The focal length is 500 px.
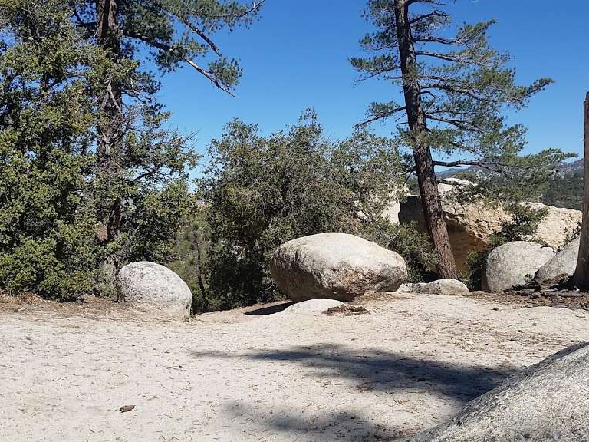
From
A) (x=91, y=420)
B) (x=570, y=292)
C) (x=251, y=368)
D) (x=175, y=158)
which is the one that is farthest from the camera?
(x=175, y=158)

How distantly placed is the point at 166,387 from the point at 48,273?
17.1 feet

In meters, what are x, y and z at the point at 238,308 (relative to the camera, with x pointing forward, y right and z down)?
(12.34, -1.40, 2.18)

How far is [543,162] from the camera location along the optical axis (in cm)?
1259

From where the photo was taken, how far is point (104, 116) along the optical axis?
10230mm

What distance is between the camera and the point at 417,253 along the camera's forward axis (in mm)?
13547

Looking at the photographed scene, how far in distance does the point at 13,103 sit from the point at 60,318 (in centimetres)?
447

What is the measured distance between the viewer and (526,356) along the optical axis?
4.66m

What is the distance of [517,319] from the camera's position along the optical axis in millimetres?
6770

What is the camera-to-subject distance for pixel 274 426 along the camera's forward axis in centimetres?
328

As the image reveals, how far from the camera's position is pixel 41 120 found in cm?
875

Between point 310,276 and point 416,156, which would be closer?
point 310,276

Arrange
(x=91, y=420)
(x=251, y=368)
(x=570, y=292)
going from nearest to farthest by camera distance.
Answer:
(x=91, y=420)
(x=251, y=368)
(x=570, y=292)

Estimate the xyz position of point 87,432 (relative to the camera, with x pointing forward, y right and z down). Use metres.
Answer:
(3.24, -1.36, 1.38)

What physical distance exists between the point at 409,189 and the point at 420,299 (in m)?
6.37

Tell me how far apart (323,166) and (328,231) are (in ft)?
5.65

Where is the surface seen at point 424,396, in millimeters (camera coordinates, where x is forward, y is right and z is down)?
(3618, 944, 1273)

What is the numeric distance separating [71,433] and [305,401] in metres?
1.61

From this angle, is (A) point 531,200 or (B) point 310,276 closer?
(B) point 310,276

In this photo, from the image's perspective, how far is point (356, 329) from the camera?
657cm

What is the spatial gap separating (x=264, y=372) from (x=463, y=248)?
12893 millimetres

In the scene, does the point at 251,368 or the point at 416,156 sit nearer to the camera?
the point at 251,368

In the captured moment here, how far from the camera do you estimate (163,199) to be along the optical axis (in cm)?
1062
